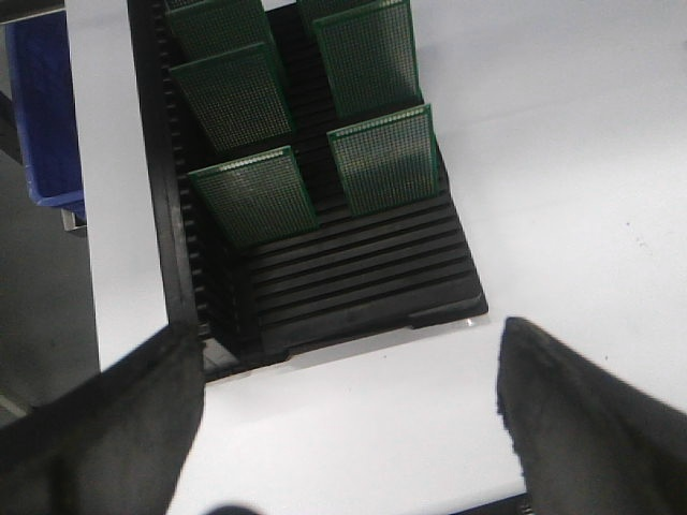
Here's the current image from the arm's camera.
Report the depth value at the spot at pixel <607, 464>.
8 cm

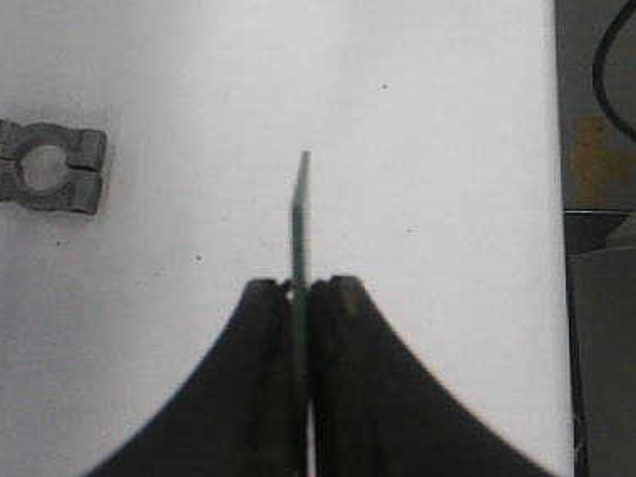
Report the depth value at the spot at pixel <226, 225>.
38 cm

